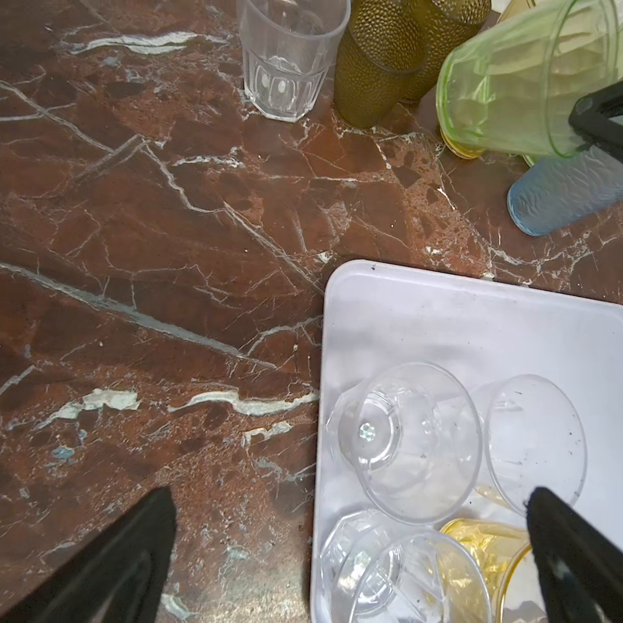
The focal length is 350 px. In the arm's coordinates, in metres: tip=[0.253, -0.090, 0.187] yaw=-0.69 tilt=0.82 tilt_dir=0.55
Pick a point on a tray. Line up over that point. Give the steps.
Tray: pixel (489, 329)
Spot straight below the gripper: (268, 457)
Error right in the image ≈ 0.206 m
Error up in the image ≈ 0.104 m
Image right, in the arm's axes = (cos(yaw), sin(yaw)) = (cos(-0.69), sin(-0.69)) = (0.771, -0.637)
Image up, in the arm's axes = (-sin(yaw), cos(yaw)) = (0.637, 0.771)
Move = error right · image right + error up · image up = 0.206 · (0.771, -0.637) + 0.104 · (0.637, 0.771) = (0.225, -0.051) m
Target = tip + move = (0.253, -0.090) + (0.225, -0.051) = (0.478, -0.141) m
Distance to move = √(0.225² + (-0.051)²) = 0.231 m
Lined up already (within 0.02 m)? 0.231 ≥ 0.02, so no
